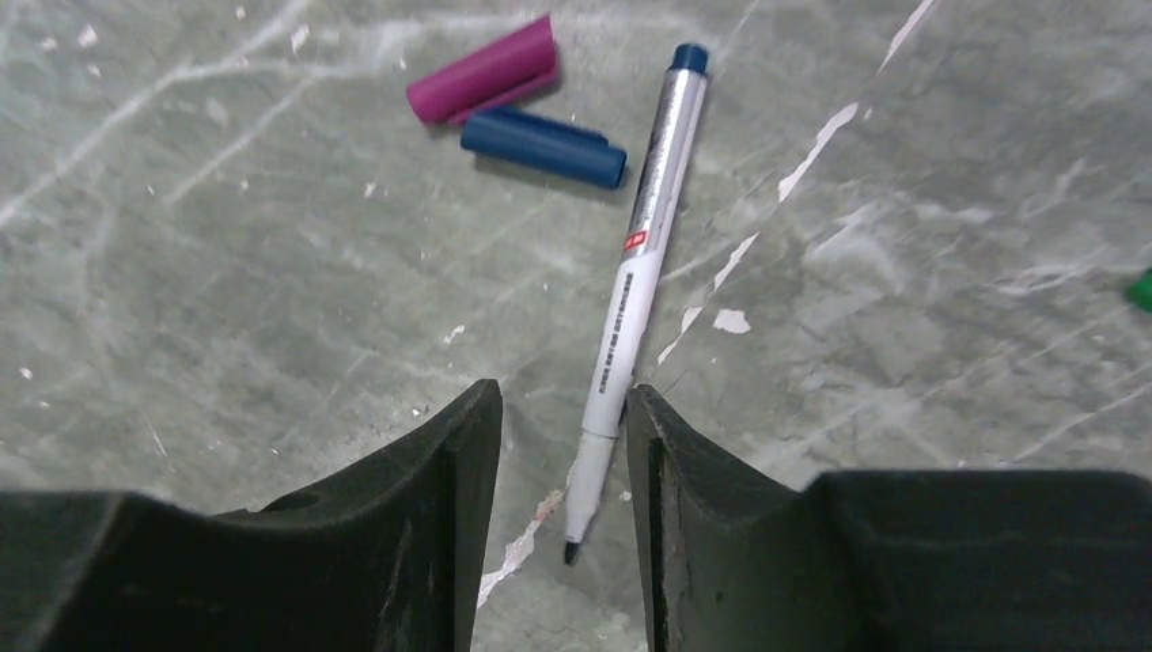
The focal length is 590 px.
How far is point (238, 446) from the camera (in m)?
0.169
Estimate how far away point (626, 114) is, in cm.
15.6
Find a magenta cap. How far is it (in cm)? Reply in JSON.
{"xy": [510, 68], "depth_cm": 15.2}
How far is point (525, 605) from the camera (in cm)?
15.9
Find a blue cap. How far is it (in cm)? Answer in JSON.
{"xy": [510, 135], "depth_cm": 15.0}
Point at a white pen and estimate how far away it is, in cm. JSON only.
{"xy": [685, 82], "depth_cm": 14.6}
